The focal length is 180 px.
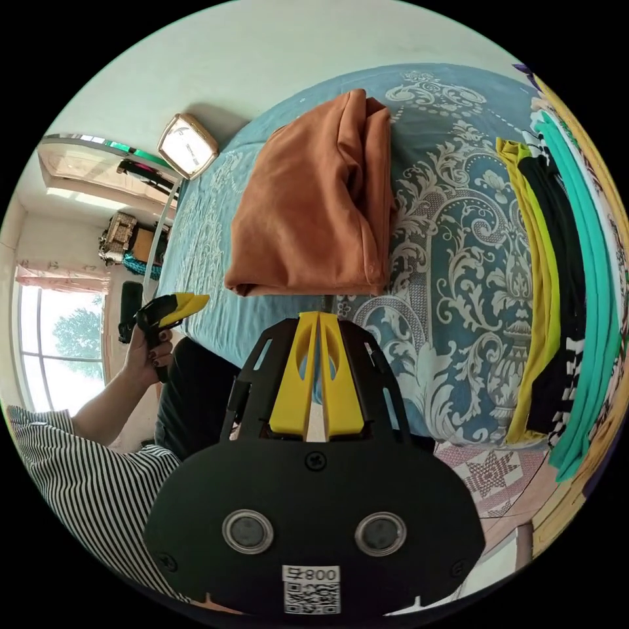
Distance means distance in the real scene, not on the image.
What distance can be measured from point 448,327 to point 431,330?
20 millimetres

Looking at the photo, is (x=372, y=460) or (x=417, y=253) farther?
(x=417, y=253)

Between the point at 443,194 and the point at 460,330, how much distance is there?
0.595 feet

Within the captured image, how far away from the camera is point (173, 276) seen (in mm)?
713

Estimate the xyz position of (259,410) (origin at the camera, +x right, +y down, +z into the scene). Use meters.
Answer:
(-0.021, 0.035, 0.063)

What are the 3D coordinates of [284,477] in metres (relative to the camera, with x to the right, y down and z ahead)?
(-0.008, 0.045, 0.040)

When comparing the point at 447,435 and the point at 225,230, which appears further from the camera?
the point at 225,230

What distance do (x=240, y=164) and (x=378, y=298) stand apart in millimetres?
702

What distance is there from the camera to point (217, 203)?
0.54m

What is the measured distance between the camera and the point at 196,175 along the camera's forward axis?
77.6cm

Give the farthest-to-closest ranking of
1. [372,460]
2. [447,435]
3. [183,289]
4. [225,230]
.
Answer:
[183,289], [225,230], [447,435], [372,460]

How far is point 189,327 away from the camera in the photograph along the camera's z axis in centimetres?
51.4

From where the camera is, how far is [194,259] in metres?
0.58

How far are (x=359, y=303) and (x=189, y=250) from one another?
0.74 metres

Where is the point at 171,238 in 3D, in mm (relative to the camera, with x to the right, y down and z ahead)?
(-874, -493, 865)

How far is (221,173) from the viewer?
58.5cm

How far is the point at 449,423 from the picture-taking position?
0.502 ft

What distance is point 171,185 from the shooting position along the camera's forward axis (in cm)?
85.2

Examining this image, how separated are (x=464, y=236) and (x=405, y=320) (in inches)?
5.16

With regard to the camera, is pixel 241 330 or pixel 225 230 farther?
pixel 225 230

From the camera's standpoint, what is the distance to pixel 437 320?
0.586 ft

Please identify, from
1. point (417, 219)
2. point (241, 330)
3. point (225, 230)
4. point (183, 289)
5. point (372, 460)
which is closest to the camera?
point (372, 460)

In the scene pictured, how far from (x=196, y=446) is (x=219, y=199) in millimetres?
785
